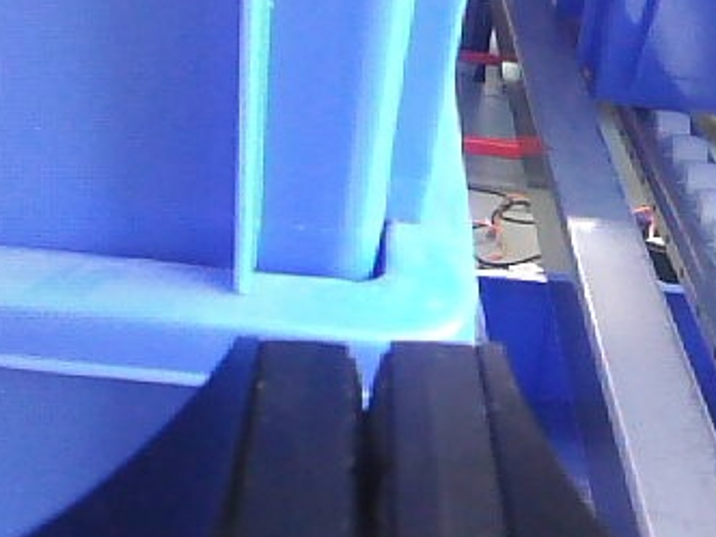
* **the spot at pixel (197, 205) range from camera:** 21.7 cm.
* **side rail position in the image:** (628, 341)
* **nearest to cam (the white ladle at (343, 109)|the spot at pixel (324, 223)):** Not in view.
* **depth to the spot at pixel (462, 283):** 22.6 cm.
